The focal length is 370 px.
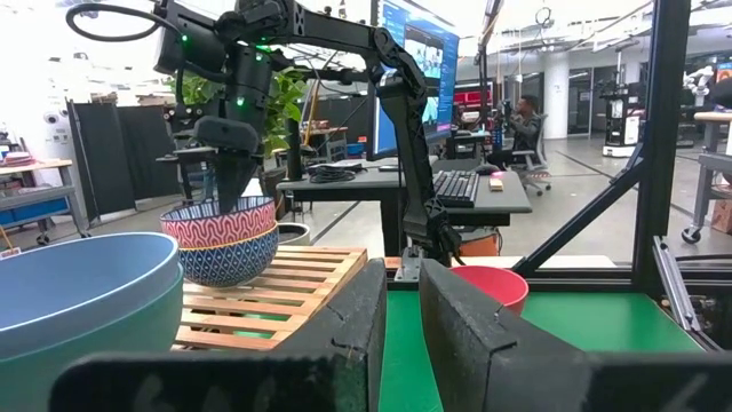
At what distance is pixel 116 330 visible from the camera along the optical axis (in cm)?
20.0

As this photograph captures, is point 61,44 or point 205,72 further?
point 61,44

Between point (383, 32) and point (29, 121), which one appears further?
point (29, 121)

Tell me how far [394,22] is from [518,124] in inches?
152.19

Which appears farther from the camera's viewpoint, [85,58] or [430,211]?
[85,58]

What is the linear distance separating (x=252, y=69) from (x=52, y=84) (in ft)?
18.667

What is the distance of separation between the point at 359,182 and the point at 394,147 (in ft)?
0.606

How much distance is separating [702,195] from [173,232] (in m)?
3.792

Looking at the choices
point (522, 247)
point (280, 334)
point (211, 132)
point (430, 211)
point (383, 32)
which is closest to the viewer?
point (280, 334)

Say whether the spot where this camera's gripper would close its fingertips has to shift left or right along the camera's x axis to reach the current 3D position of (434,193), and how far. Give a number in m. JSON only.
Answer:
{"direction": "right", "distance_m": 0.109}

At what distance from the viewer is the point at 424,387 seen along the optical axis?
46.6 cm

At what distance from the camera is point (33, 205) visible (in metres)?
3.663

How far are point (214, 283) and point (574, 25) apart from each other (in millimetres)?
5889

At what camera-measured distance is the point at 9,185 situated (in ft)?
12.174

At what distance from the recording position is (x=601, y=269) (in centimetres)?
69.9

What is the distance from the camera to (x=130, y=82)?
5.153 m

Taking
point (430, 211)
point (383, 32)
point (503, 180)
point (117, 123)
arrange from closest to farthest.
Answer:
1. point (383, 32)
2. point (430, 211)
3. point (503, 180)
4. point (117, 123)

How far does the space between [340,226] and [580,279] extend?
341.7cm

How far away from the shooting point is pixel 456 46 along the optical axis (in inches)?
57.81

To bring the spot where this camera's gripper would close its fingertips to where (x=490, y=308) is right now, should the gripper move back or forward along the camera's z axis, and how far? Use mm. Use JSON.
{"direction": "back", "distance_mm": 36}

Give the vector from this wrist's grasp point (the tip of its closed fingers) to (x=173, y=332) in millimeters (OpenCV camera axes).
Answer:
(-141, 63, 136)

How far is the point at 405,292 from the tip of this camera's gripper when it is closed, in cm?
63.2

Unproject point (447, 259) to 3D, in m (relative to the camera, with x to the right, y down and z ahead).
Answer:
(0.148, 0.094, 0.702)

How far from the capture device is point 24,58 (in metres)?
4.262

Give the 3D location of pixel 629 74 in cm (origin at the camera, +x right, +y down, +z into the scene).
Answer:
(356.8, -184.4, 502.1)

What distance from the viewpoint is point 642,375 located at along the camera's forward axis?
0.116 feet

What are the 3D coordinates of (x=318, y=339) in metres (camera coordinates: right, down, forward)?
(-0.008, 0.022, 0.062)
